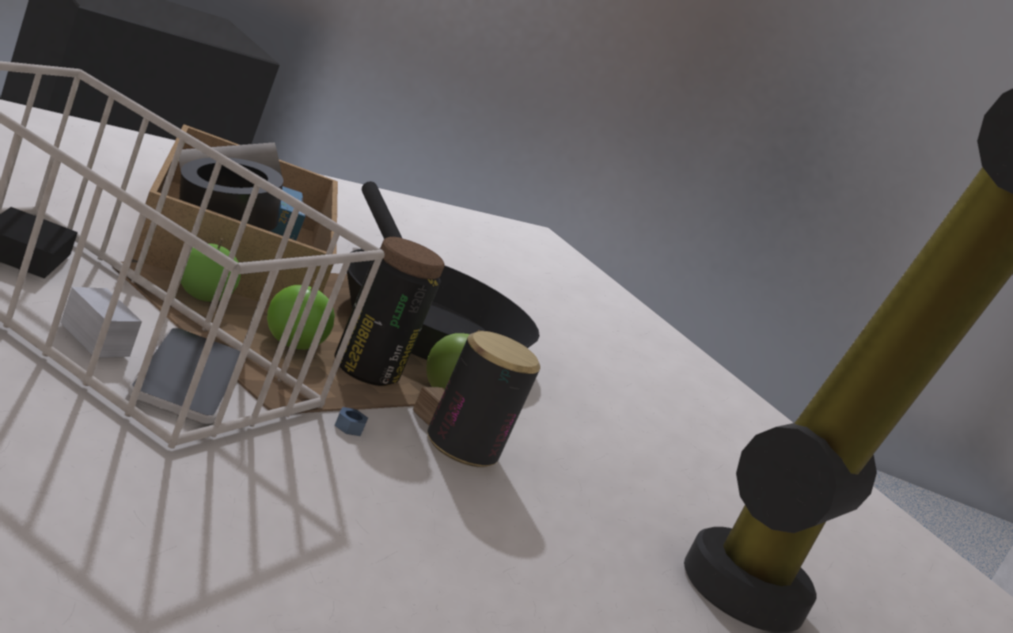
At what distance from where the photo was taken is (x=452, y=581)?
985 mm

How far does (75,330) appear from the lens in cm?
109.6

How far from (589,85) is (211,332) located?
10.027 feet

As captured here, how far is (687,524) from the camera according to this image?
4.164 feet

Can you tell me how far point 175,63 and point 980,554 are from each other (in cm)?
279.7

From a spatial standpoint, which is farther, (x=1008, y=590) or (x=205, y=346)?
(x=1008, y=590)

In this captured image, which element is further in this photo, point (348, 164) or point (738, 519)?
point (348, 164)

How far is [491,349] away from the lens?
1.167m

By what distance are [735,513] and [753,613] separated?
24.2cm

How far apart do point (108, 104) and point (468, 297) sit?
0.503 m

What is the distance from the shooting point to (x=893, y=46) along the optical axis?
3865 millimetres

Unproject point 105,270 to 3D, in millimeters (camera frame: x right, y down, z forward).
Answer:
(-398, -46, 1261)

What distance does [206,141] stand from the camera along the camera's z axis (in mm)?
1565

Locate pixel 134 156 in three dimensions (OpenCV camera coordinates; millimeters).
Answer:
(-362, -156, 1237)

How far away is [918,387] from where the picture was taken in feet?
3.496

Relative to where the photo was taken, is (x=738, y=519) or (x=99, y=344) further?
(x=738, y=519)

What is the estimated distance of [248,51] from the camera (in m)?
3.240
